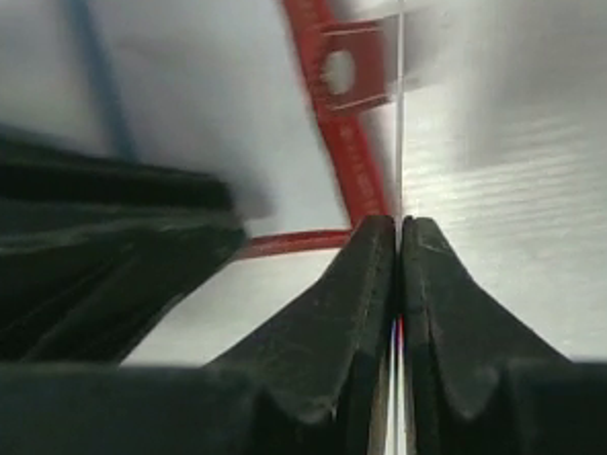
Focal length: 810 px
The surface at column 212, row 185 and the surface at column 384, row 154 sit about 2.0 inches from each other.
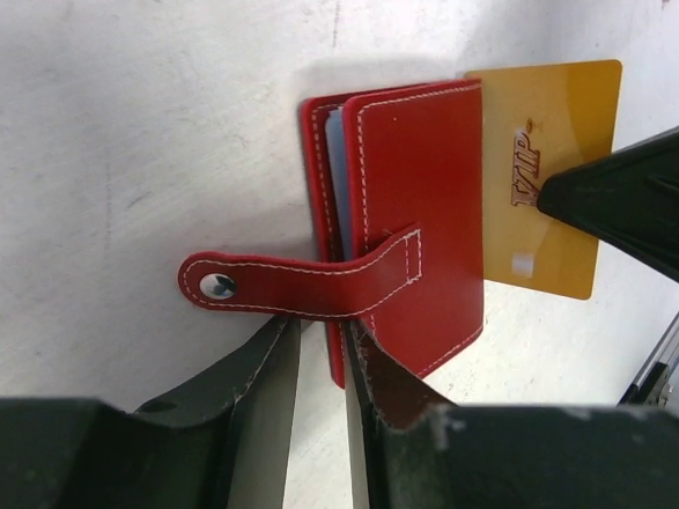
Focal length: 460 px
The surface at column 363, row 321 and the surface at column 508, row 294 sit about 5.1 inches from each other.
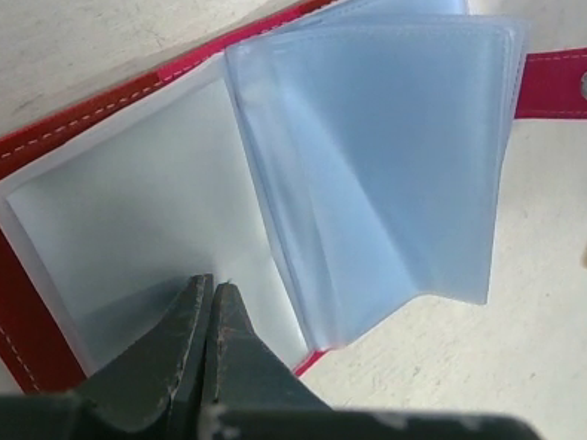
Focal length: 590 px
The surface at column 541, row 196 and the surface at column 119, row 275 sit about 7.1 inches from each other.
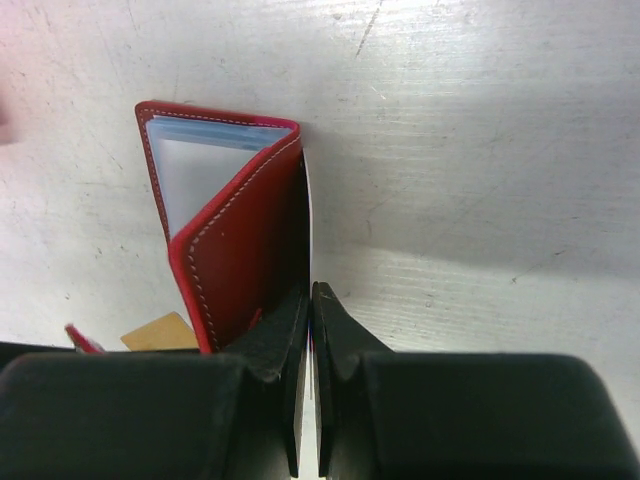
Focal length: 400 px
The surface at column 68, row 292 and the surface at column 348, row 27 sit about 11.1 inches from each other.
